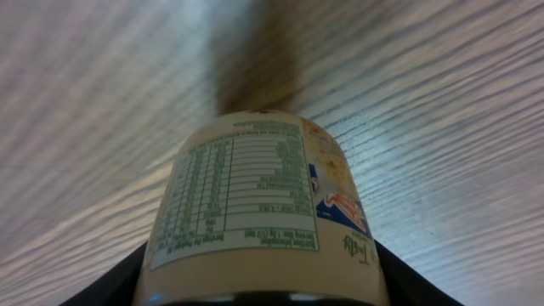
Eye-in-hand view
Depth estimate for the spot at (120, 122), please. 14.6 centimetres.
Say which is nearer to the lens: the spot at (302, 150) or the spot at (470, 153). The spot at (302, 150).
farther from camera: the spot at (36, 136) or the spot at (448, 291)? The spot at (448, 291).
the depth at the spot at (178, 276)? 5.9 centimetres.
Tell me the distance from the camera to the spot at (201, 134). 9.3 centimetres.
If I drew a straight line from the spot at (470, 153) to the spot at (448, 291), how long would it be? 14.3 centimetres.
Distance between the spot at (201, 134) and the spot at (36, 136) please 12.1 centimetres.
